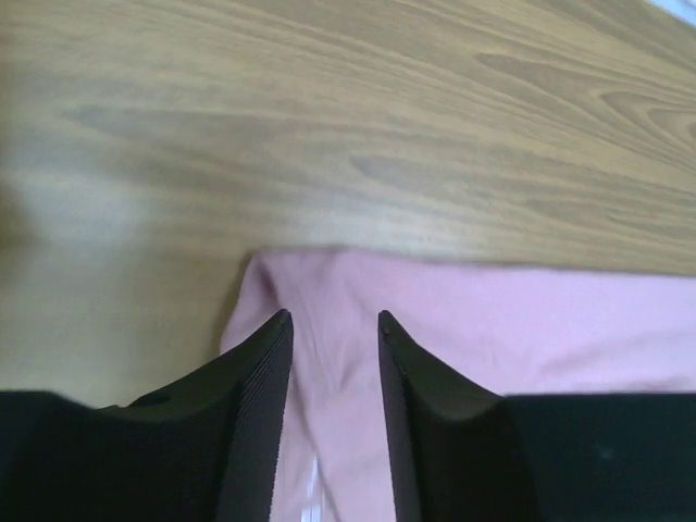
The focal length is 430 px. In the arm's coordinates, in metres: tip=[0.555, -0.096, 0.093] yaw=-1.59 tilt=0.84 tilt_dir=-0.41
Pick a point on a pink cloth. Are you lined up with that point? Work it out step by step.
Pink cloth: pixel (523, 331)
Going straight down, the gripper lands at: (286, 290)
Error right in the picture: about 0.154 m
Error up in the picture: about -0.037 m
Picture right, in the arm's axes = (cos(yaw), sin(yaw)) = (cos(-1.59), sin(-1.59)) = (-0.019, -1.000)
Picture up, in the arm's axes = (-sin(yaw), cos(yaw)) = (1.000, -0.019)
Move = error right * picture right + error up * picture up = 0.154 * (-0.019, -1.000) + (-0.037) * (1.000, -0.019) = (-0.040, -0.153) m
Goal = tip + move = (0.555, -0.096) + (-0.040, -0.153) = (0.515, -0.249) m
Distance to move = sqrt((-0.040)^2 + (-0.153)^2) = 0.158 m
Lined up (within 0.02 m)? 0.158 >= 0.02, so no
